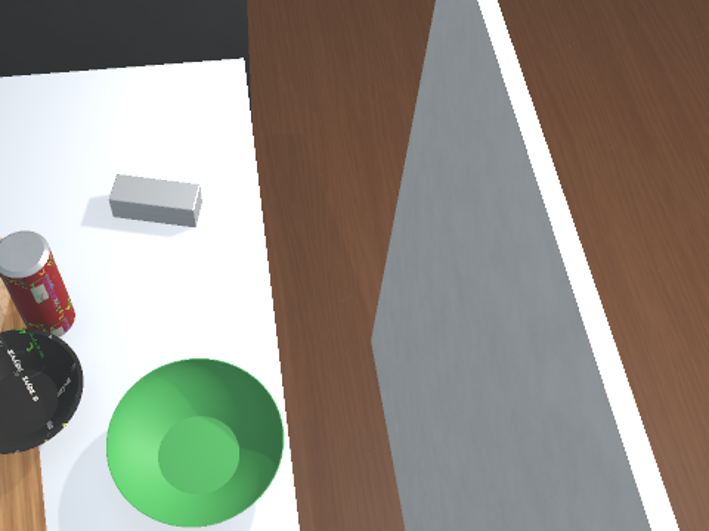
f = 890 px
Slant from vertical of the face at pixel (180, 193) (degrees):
90 deg
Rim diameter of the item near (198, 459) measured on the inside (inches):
6.5 in
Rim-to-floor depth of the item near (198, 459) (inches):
1.7 in
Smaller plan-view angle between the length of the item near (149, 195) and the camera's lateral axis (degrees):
6 deg
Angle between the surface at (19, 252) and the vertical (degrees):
90 deg
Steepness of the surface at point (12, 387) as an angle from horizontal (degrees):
0 deg
